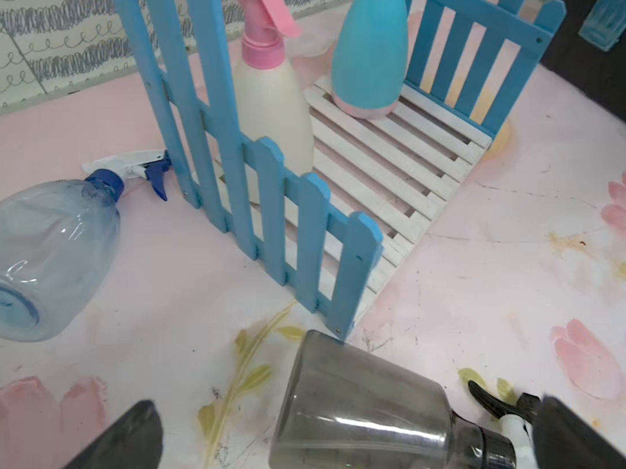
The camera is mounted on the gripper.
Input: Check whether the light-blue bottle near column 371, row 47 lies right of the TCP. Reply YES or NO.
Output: YES
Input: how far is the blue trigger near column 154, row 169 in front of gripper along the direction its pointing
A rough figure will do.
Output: Estimated 29 centimetres.
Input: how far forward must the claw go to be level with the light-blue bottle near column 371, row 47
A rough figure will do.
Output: 35 centimetres in the pointing direction.
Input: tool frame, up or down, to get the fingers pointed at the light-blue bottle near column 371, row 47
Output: It's up.
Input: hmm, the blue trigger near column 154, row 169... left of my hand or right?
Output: Left!
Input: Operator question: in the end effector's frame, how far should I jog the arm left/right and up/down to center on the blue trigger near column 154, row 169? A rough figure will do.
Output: Move 19 centimetres left and 6 centimetres down.
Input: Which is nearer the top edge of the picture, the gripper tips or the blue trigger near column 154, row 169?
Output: The blue trigger near column 154, row 169 is closer to the top edge than the gripper tips.
